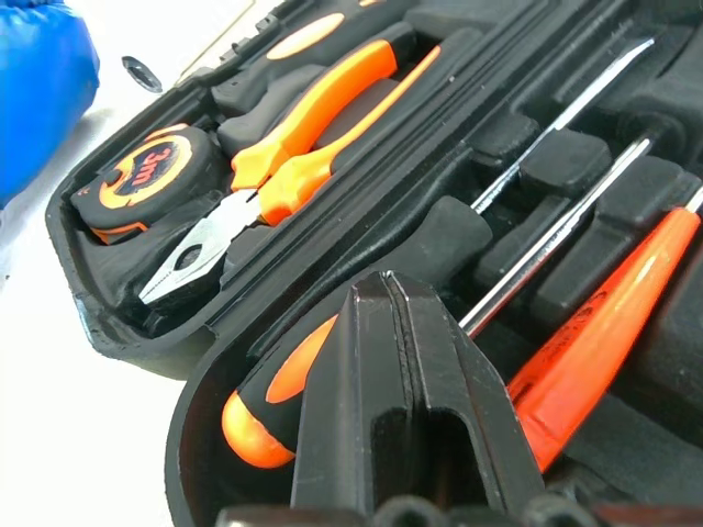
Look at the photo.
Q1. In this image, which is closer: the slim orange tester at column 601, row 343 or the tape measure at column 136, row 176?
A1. The slim orange tester

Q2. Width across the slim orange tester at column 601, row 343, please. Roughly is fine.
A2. ~1 centimetre

